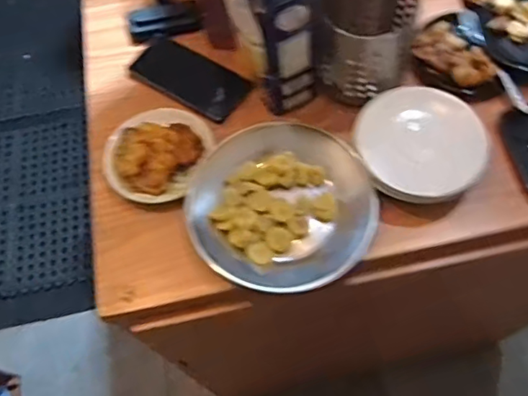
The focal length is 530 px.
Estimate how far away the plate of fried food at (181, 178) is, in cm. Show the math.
Opposite edges: (104, 147), (214, 147)
Physical size ≈ 13.6 cm
Apparent size = 214 − 104 = 110 px
Distance = focal length × physical size ÷ apparent size = 530 × 13.6 ÷ 110 = 65.5 cm
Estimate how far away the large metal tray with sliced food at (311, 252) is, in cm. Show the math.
Opposite edges: (183, 207), (380, 207)
Physical size ≈ 23.4 cm
Apparent size = 380 − 183 = 197 px
Distance = focal length × physical size ÷ apparent size = 530 × 23.4 ÷ 197 = 63.0 cm
